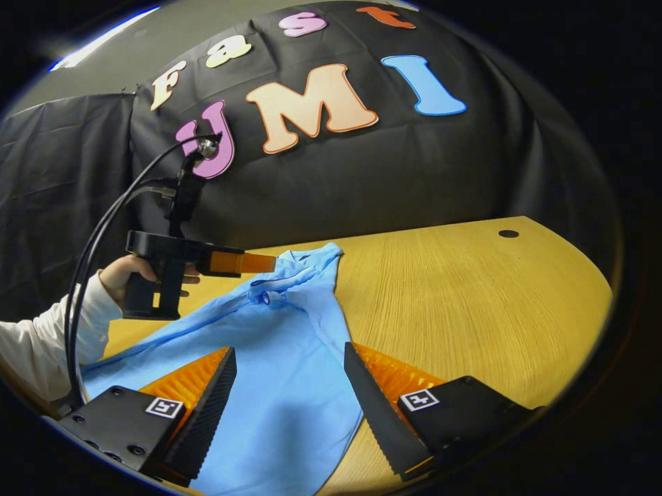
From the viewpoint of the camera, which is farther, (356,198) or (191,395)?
(356,198)

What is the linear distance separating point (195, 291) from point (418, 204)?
0.65 meters

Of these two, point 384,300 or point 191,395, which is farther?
point 384,300

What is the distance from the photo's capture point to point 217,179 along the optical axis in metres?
0.68

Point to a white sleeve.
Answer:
(41, 338)

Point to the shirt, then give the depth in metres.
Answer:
(289, 359), 0.220 metres

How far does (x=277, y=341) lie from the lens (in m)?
0.25

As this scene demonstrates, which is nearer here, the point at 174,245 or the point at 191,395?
the point at 191,395

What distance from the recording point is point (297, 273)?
16.86 inches

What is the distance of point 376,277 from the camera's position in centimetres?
38.5

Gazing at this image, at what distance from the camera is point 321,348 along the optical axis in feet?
0.76

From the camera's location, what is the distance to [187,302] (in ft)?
1.33

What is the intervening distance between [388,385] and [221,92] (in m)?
0.95

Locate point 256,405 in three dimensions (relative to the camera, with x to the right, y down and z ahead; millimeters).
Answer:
(-62, 175, 154)

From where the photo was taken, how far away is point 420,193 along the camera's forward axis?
572 millimetres

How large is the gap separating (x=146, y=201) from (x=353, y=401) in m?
1.17

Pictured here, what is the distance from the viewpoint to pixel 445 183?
1.774 feet

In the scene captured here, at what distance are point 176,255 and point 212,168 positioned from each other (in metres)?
0.65

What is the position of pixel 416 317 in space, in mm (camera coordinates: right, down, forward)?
(112, 98, 254)
